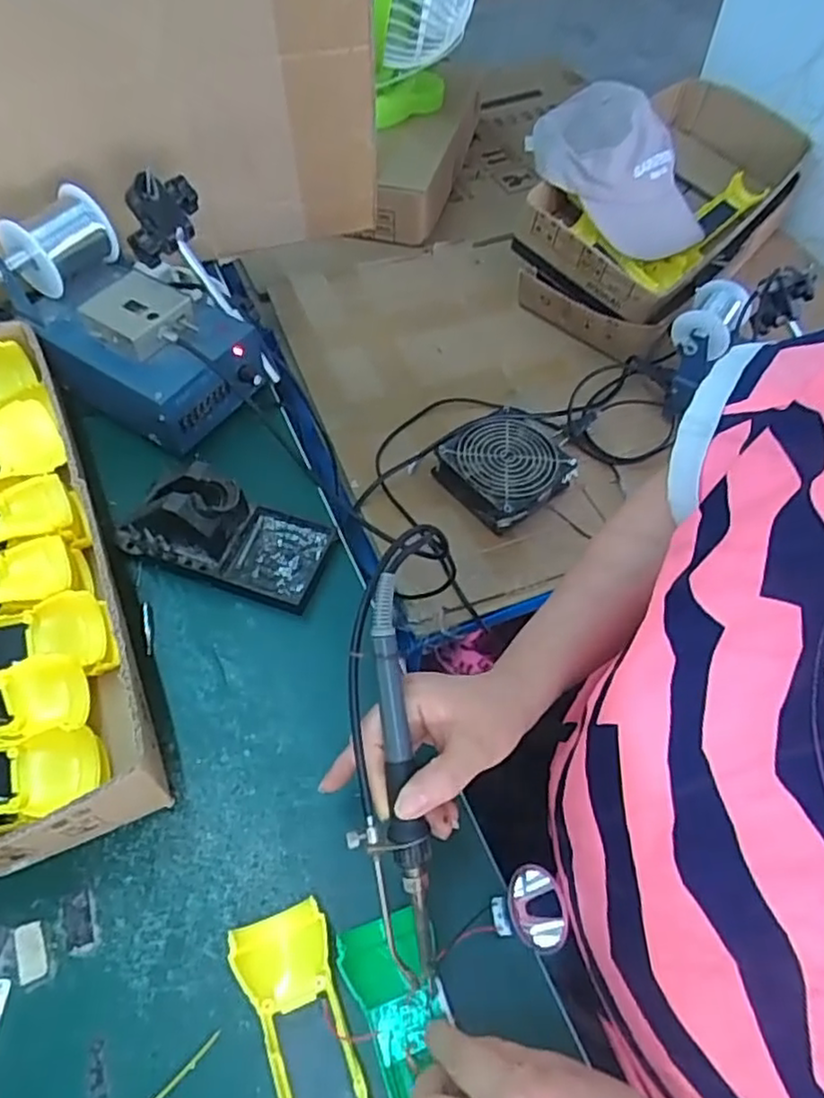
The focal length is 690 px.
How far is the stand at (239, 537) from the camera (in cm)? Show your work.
Edges: (143, 503), (325, 566)
Real span ~ 14.3 cm
Span in the image = sqrt((325 - 143)**2 + (566 - 503)**2) = 193 px
Distance from the camera = focal length * real span / span in the image = 690 * 14.3 / 193 = 51.1 cm
